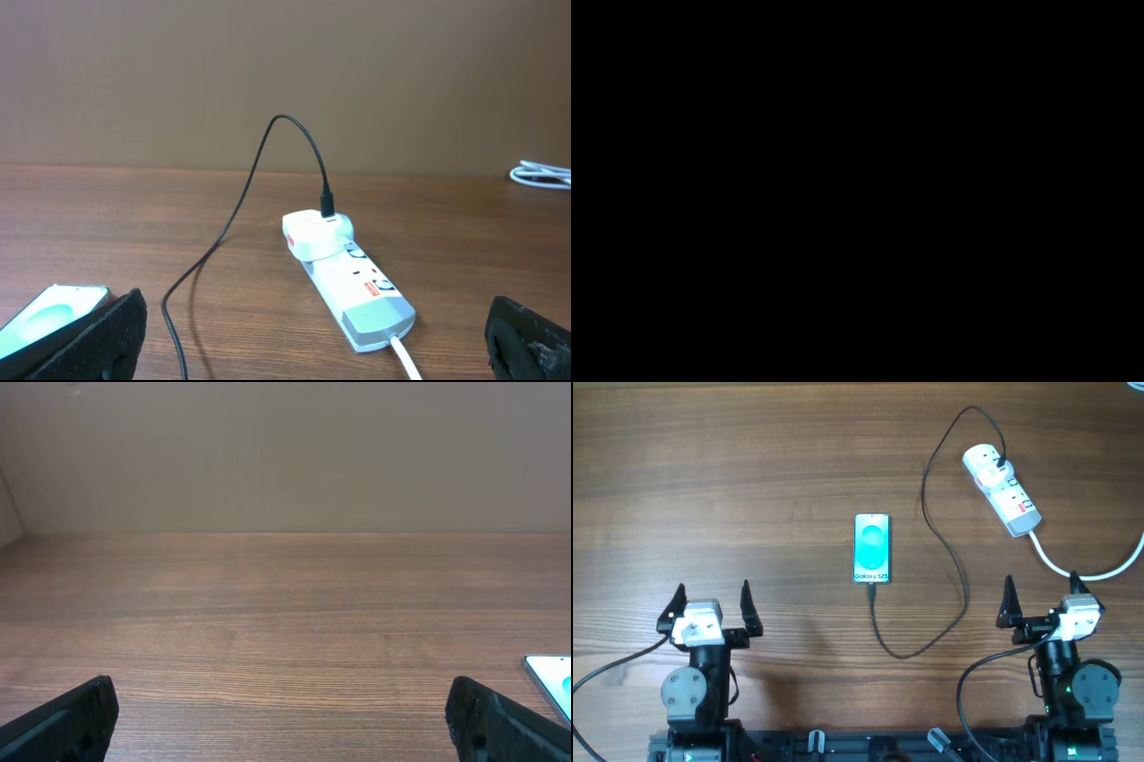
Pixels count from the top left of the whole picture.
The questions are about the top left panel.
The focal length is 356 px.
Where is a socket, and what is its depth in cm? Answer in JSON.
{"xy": [349, 284], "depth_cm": 34.4}
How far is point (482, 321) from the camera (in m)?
0.335
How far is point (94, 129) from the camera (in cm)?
64.4
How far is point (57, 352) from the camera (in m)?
0.064
